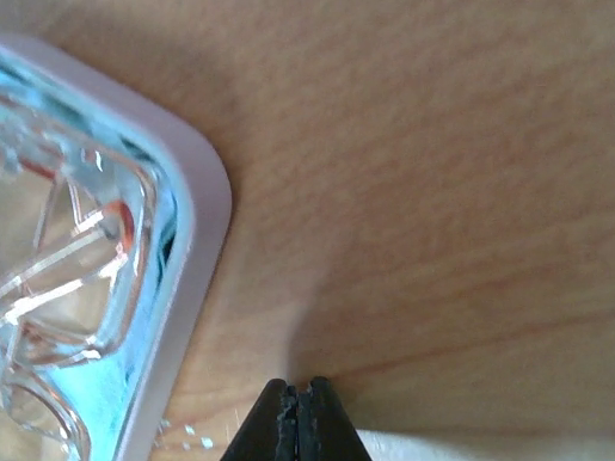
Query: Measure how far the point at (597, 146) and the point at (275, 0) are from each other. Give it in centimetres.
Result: Roughly 5.3 cm
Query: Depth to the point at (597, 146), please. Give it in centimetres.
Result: Roughly 6.4 cm
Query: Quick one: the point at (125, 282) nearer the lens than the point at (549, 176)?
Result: No
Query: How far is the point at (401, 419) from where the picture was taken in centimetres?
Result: Roughly 8.9 cm
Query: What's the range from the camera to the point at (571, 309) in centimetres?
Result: Roughly 7.1 cm
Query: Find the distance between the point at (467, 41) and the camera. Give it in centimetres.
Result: Roughly 6.7 cm
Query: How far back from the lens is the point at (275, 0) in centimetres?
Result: Roughly 7.6 cm
